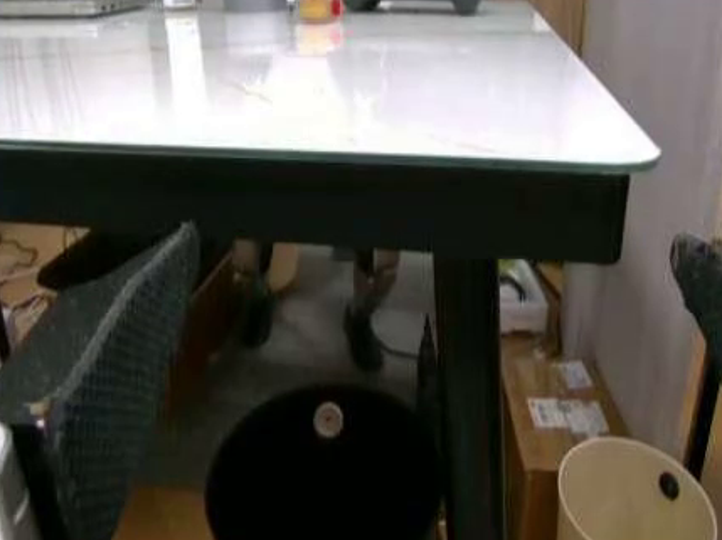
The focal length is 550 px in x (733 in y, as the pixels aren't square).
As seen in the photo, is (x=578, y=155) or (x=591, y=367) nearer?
(x=578, y=155)

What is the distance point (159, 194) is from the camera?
0.31 meters

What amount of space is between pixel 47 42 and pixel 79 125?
1.198 ft

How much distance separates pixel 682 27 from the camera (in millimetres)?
776

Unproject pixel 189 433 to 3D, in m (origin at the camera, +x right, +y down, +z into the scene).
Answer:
(-0.371, 0.264, 1.202)

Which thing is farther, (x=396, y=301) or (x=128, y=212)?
(x=396, y=301)

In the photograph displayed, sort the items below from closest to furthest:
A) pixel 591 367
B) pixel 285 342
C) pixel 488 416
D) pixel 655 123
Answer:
pixel 488 416 → pixel 655 123 → pixel 591 367 → pixel 285 342

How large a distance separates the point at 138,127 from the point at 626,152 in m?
0.27

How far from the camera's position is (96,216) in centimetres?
32.5

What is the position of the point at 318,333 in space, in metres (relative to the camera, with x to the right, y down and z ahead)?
(-0.112, 0.127, 1.480)

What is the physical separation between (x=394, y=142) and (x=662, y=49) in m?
0.75

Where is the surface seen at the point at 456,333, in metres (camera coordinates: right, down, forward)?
(0.066, 0.032, 0.371)

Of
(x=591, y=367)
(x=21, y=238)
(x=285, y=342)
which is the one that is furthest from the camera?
(x=21, y=238)

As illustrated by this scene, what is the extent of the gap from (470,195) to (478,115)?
0.07 m

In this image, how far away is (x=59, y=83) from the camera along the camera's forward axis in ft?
1.39

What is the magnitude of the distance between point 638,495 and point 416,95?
0.78m

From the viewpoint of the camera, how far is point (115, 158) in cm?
30.2

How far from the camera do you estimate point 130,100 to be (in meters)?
0.37

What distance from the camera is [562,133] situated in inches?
11.34

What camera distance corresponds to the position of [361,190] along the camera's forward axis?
28.3 cm

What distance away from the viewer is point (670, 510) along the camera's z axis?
87.5 centimetres

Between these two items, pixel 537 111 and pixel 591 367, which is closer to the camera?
pixel 537 111

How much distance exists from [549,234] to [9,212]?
31.9cm
